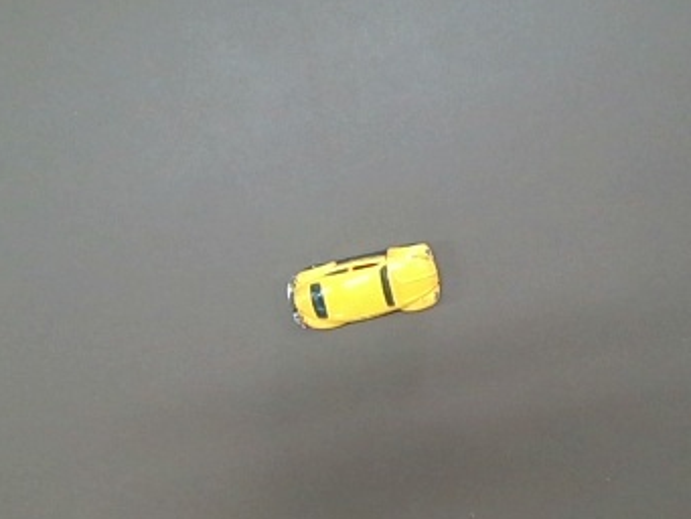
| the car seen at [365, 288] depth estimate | 55.0 centimeters |
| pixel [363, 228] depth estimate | 58.0 centimeters |
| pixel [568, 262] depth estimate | 57.8 centimeters |
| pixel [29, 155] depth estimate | 58.1 centimeters |
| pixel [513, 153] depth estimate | 57.1 centimeters |
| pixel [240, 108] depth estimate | 57.4 centimeters |
